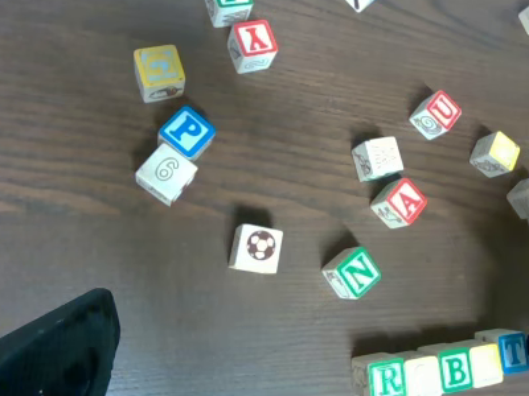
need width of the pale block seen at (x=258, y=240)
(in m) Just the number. 0.033
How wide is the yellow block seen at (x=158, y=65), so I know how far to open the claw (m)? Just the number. 0.030
